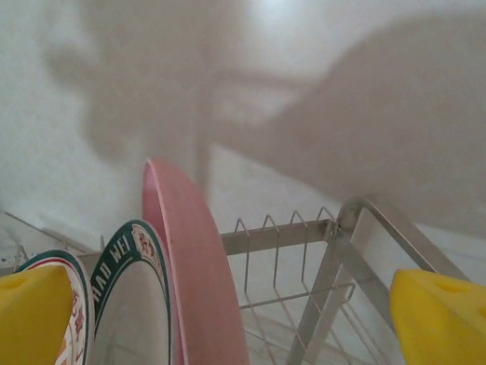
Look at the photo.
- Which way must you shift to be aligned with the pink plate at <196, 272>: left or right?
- Pretty sure it's left.
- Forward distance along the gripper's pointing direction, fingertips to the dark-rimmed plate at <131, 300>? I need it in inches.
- The dark-rimmed plate at <131, 300>: 4.1 in.
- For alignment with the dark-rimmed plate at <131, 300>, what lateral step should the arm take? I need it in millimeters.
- Estimate: 66 mm left.
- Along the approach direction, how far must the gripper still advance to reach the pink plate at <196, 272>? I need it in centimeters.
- 2.9 cm along the approach axis.
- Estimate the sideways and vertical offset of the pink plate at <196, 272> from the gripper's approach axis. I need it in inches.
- Move the gripper 0.5 in left and 0.9 in down.
